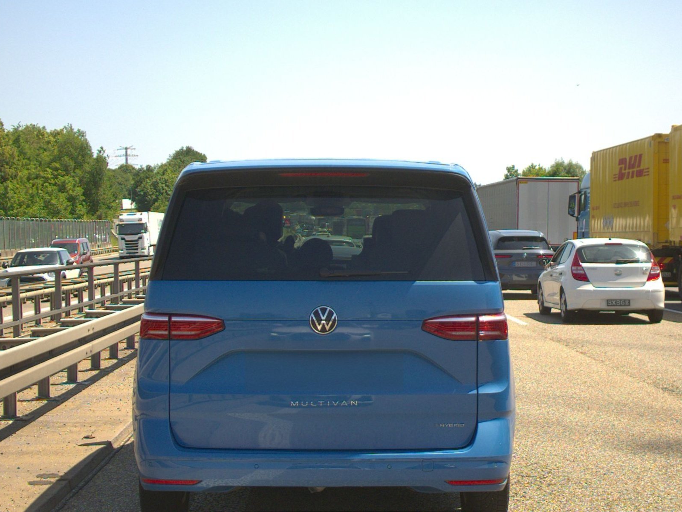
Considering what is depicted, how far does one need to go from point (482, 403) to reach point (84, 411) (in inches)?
223

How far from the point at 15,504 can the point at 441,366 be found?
2.54 metres

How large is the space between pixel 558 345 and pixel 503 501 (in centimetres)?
1314

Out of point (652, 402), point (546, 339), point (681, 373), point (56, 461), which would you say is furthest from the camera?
point (546, 339)

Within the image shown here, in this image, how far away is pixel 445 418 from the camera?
681 cm

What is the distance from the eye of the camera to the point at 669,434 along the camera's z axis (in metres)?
11.1

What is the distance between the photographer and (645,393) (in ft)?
46.2

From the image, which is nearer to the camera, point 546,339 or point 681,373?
point 681,373

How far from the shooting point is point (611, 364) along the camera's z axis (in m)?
17.2

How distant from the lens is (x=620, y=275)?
2504cm

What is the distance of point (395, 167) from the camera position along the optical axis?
736cm

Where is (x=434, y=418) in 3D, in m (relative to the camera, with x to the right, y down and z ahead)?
(0.44, 0.75, 6.81)

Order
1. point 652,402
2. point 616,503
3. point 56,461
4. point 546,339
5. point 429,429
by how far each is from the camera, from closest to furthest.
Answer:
point 429,429 < point 616,503 < point 56,461 < point 652,402 < point 546,339

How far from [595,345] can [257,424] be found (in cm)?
1380

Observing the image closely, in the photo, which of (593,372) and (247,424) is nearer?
(247,424)

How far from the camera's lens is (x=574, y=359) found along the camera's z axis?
58.7ft

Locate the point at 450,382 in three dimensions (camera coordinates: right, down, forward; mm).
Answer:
(513, 588, 6821)

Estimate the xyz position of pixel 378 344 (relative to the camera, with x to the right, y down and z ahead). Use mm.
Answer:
(172, 410, 6786)

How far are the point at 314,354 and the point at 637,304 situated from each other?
62.0 feet

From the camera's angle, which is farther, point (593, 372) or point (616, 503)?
point (593, 372)

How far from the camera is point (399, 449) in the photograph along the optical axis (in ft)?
22.3

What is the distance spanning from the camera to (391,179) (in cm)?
686

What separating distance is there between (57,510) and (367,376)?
6.56 feet
